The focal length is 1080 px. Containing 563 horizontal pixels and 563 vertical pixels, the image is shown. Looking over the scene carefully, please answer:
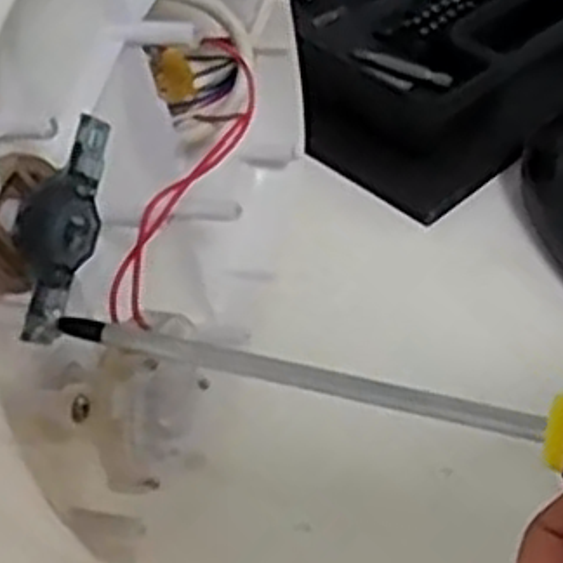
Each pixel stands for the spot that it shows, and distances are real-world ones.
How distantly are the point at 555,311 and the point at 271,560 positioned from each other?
6.43 inches

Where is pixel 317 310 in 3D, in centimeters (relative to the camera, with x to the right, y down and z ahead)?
(1.4, 1.1, 43.0)

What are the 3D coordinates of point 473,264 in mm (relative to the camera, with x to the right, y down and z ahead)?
(81, -7, 453)

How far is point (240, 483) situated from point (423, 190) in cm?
16.9

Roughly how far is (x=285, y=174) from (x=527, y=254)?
4.38 inches

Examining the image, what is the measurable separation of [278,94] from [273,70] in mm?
10

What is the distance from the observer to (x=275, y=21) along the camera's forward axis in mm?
426

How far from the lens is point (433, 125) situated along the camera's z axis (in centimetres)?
46.2

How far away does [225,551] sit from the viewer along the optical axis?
0.35 meters

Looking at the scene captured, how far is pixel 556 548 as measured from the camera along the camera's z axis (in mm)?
242

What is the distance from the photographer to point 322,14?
0.57 metres

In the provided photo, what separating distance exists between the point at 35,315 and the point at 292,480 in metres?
0.13

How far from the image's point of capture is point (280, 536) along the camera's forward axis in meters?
0.36

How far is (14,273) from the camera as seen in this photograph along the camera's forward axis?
275mm

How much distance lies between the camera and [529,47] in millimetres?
500

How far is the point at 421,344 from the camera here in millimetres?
418

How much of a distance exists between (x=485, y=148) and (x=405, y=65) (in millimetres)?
54

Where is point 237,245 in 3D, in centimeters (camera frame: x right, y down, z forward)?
(-1.7, -1.4, 43.6)
